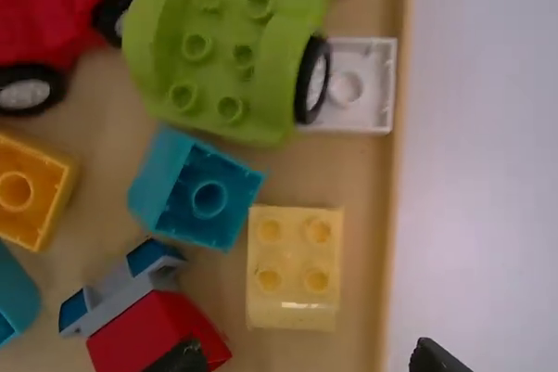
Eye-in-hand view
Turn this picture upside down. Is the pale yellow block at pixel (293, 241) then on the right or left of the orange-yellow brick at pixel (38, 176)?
left
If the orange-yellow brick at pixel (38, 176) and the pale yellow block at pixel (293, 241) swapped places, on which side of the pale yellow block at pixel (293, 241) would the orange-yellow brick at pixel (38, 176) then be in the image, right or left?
right
